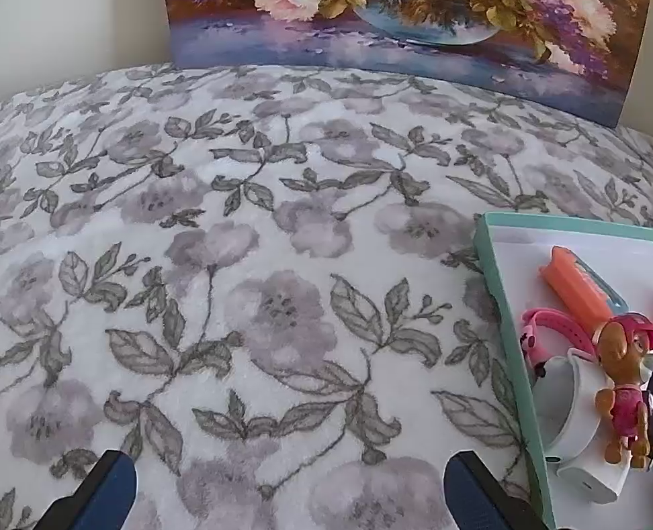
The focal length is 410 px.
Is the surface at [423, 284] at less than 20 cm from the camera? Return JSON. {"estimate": false}
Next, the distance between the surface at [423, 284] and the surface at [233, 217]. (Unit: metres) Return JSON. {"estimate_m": 0.150}
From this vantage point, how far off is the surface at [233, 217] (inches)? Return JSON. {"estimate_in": 12.3}
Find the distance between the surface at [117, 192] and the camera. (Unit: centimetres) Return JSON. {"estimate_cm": 33.3}
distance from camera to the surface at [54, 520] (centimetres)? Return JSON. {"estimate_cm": 6.1}
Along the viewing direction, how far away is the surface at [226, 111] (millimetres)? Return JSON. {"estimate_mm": 411}
